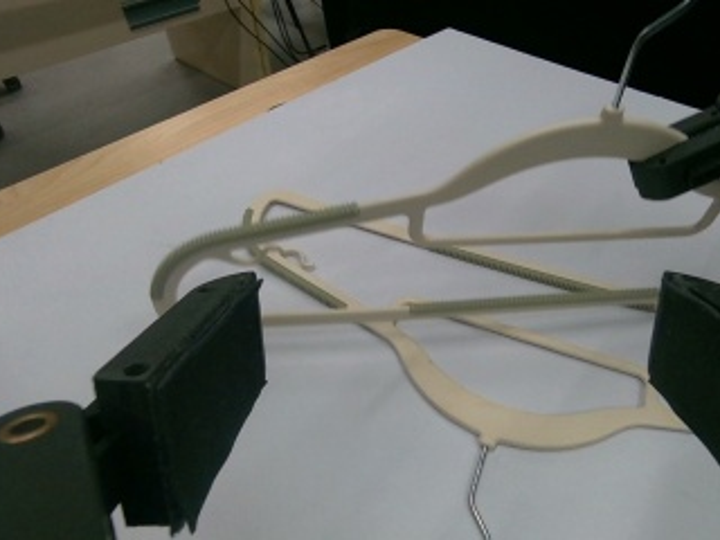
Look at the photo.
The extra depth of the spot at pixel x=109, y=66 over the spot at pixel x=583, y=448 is 174.7 cm.
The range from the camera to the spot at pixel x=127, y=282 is 32.7 cm.
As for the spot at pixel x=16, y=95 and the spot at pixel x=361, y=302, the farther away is the spot at pixel x=16, y=95.
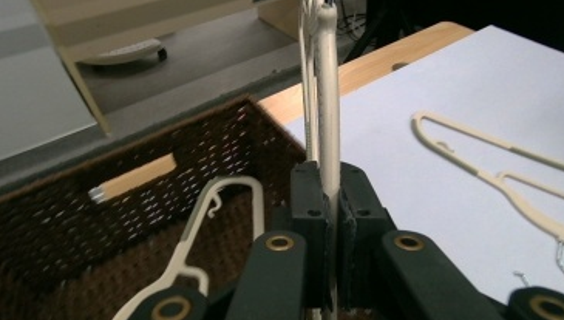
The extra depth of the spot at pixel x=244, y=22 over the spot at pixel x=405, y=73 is 157.8 cm.
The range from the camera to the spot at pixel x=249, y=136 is 37.1 cm.
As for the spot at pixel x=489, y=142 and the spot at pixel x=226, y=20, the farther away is the spot at pixel x=226, y=20.
